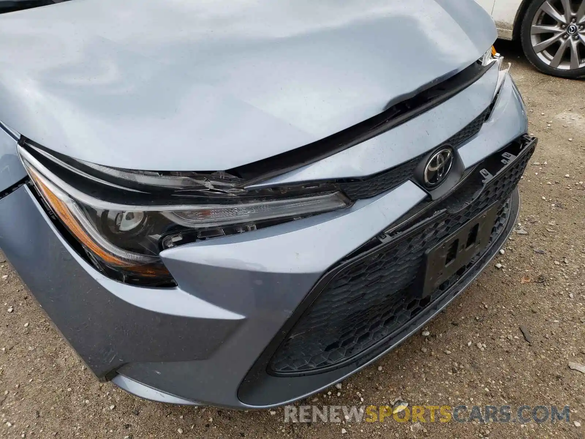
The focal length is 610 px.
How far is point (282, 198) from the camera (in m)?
1.315
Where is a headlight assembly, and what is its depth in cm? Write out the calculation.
Location: (158, 209)
Edges: (46, 204), (346, 206)
Size in pixels = sqrt((346 - 46)^2 + (206 - 204)^2) = 300 px
True size: about 63.0 cm
Depth = focal length * true size / size in pixels = 610 * 63.0 / 300 = 128.1 cm
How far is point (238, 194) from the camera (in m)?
1.299
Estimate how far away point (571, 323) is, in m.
1.903
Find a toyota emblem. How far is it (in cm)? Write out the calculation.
Location: (438, 167)
Edges: (427, 187), (449, 147)
Size in pixels = sqrt((449 - 427)^2 + (187 - 147)^2) = 46 px
True size: about 10.7 cm
Depth = focal length * true size / size in pixels = 610 * 10.7 / 46 = 141.9 cm
